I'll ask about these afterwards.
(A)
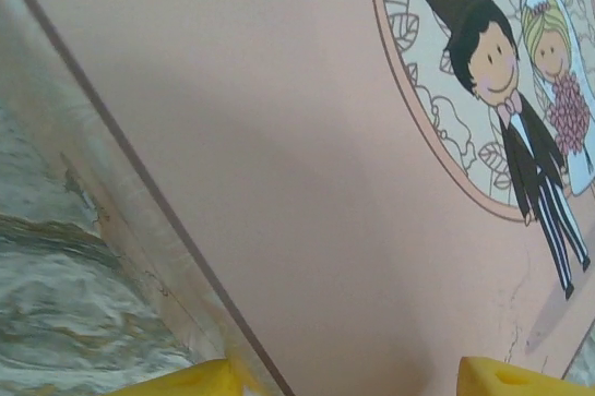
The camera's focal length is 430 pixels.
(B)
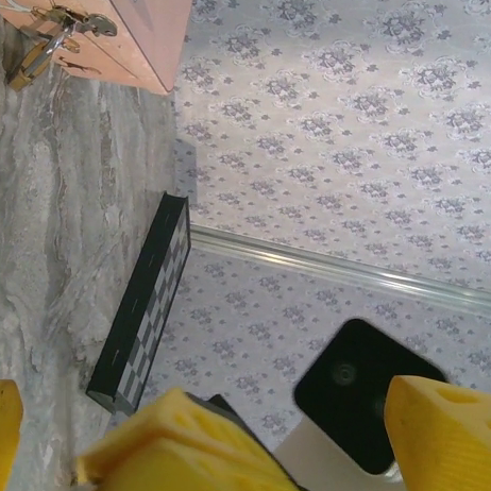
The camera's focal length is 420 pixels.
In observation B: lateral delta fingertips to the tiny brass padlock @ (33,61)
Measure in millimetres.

Maybe 96 mm to the left.

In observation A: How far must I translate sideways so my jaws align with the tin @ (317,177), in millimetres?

Around 6 mm to the left.

